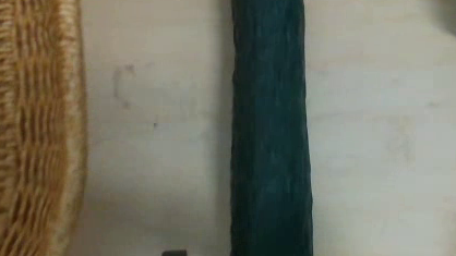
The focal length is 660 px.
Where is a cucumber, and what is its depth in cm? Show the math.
Location: (271, 162)
Opposite edges: (231, 153), (307, 152)
Apparent size = √((307 − 231)² + (153 − 152)²) = 76 px
Real size ≈ 3.6 cm
Distance from the camera = focal length × real size ÷ apparent size = 660 × 3.6 ÷ 76 = 31.3 cm
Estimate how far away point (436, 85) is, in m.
0.34
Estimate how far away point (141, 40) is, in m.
0.34
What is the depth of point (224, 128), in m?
0.34
